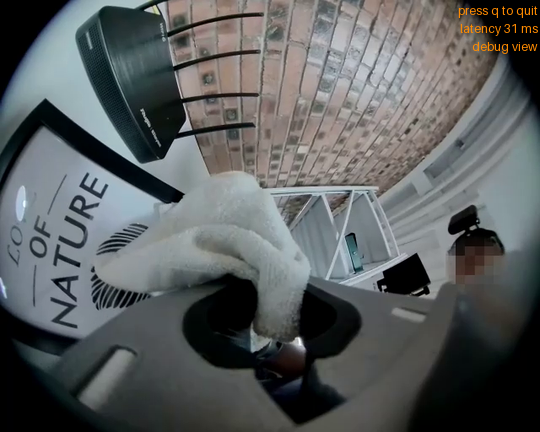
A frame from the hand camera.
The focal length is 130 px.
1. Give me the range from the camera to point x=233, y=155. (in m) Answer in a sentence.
Point x=233, y=155 lies at roughly 0.528 meters from the camera.
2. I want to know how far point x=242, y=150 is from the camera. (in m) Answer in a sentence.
The camera is separated from point x=242, y=150 by 0.512 meters.
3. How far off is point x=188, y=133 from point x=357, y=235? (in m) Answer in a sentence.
distance from point x=357, y=235 to point x=188, y=133 is roughly 1.338 meters
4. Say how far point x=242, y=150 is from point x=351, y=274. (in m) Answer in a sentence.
From point x=242, y=150 to point x=351, y=274 it is 0.880 meters.
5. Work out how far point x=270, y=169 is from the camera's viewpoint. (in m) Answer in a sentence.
In this image, the depth of point x=270, y=169 is roughly 0.645 meters.
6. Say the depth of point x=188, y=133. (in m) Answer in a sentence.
In camera coordinates, point x=188, y=133 has a depth of 0.238 meters.
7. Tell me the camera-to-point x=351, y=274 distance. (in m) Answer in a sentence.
Looking through the camera, point x=351, y=274 is about 0.631 meters away.
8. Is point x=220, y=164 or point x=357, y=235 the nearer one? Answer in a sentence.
In the comparison between point x=220, y=164 and point x=357, y=235, the closer to the camera is point x=220, y=164.
